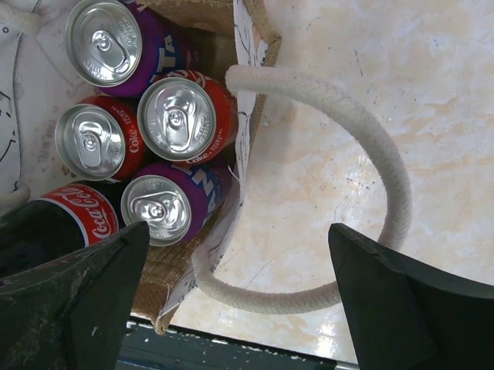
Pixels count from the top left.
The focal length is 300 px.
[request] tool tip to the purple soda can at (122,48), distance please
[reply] 5.5 inches
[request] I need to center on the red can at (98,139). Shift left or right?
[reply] Left
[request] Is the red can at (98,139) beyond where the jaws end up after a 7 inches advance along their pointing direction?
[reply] No
